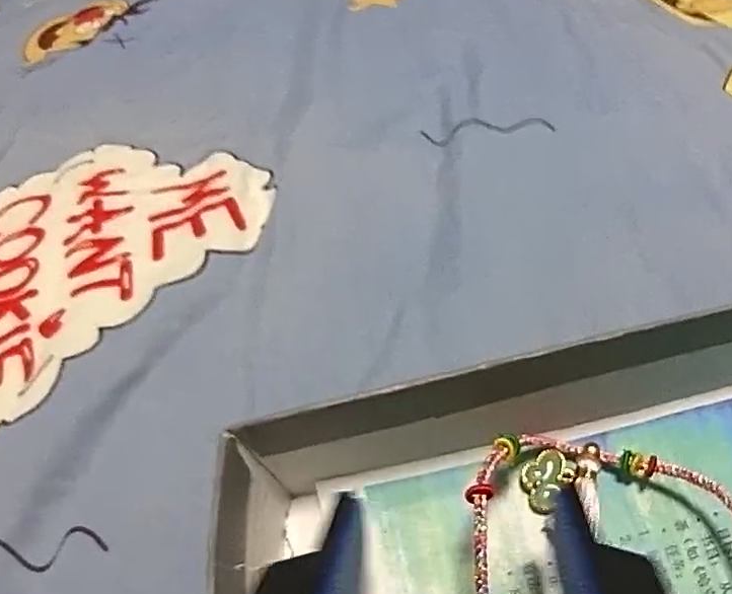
- Where along the depth axis is the spot at [560, 49], counting from the camera? No need to be exact.
- It's about 312 mm away.
- How far into the scene is the spot at [114, 233], counting from the camera? No need to be exact.
- It's 240 mm away.
- Tell me if the spot at [406, 145] is nearer to the camera than 200 mm.
- No
- Depth check: which is nearer the camera, the spot at [242, 500] or the spot at [451, 227]?
- Should be the spot at [242, 500].
- Please report the distance between the lens and the spot at [481, 470]. No need to be exact.
- I'd estimate 151 mm.
